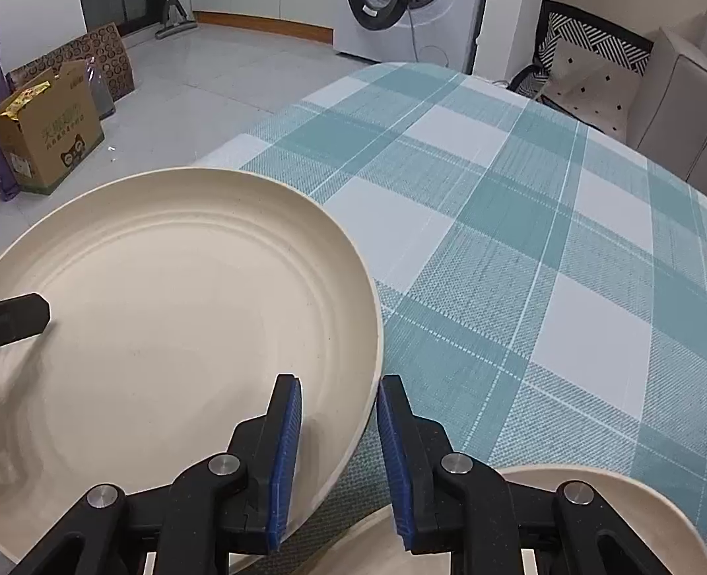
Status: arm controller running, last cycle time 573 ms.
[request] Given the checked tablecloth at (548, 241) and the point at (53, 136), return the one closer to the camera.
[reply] the checked tablecloth
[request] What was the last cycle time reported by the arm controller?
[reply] The last cycle time was 573 ms.
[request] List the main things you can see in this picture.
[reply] Plates, gripper, tablecloth, cardboard box, washing machine, chair
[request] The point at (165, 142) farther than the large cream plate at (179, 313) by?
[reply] 92.4 cm
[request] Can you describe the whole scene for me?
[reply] A black gripper with blue inner pads is at the edge of a cream plate, above a table covered in a teal and white checked cloth. Part of another cream plate shows at the bottom. Behind the table there is a pale tiled floor with a cardboard box, a front-loading machine and some seating.
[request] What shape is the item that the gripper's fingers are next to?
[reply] Round and shallow
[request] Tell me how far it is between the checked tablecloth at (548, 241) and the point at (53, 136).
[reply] 124.3 cm
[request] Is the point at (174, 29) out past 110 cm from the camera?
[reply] yes
